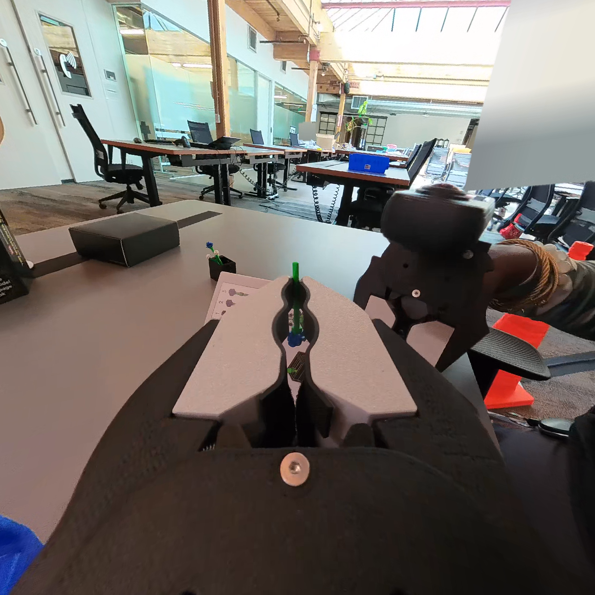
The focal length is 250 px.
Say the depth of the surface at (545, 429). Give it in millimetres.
226 mm
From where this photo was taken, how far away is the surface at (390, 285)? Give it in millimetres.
199 mm
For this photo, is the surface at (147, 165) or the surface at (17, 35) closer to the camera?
the surface at (147, 165)
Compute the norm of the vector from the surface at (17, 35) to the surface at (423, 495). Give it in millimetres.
5626 mm
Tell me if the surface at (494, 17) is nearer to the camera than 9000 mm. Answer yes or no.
yes
